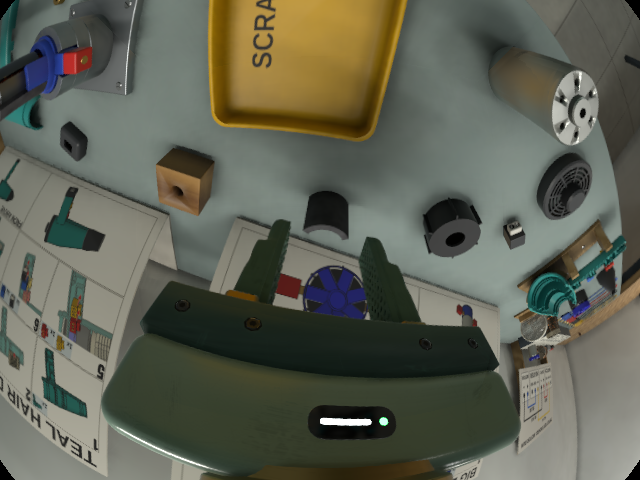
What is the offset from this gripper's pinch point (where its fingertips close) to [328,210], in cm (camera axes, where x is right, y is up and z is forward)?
(0.2, 2.2, 0.9)

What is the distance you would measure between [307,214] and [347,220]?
2.9 cm

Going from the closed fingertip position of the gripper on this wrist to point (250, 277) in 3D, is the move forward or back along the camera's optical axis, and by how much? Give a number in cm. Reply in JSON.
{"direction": "back", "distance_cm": 6.2}

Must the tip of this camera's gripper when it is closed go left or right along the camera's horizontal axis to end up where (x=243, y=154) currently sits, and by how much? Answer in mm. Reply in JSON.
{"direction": "left", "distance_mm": 60}

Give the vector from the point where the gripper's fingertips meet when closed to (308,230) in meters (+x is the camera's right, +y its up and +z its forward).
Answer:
(-0.012, 0.008, 0.004)

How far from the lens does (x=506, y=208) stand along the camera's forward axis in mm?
166

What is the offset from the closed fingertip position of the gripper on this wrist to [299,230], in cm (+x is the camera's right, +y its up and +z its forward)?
(-2.3, 1.0, 6.1)

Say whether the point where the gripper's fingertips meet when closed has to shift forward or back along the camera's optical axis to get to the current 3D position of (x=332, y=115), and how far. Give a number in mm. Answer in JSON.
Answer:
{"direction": "back", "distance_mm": 24}

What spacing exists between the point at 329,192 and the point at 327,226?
3.6 cm

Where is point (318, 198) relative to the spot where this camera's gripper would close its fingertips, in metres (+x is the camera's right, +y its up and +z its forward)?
(-0.005, 0.032, 0.019)

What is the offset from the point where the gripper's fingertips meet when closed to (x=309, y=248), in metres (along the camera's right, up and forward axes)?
(-0.014, -0.007, 0.064)

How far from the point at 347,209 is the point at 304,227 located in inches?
1.56

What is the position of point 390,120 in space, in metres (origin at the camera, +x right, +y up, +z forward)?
(0.045, 0.075, 0.130)

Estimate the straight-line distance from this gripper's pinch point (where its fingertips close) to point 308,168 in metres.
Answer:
0.06

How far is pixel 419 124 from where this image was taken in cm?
12.9

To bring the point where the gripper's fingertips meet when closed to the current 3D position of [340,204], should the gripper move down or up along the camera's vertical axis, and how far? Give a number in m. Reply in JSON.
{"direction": "up", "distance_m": 0.027}

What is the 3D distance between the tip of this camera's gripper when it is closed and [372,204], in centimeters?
5.7

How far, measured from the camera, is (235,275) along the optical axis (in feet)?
0.60

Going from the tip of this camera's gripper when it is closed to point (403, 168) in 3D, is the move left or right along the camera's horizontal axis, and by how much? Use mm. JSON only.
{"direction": "right", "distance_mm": 56}

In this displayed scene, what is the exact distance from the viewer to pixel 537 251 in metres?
0.20
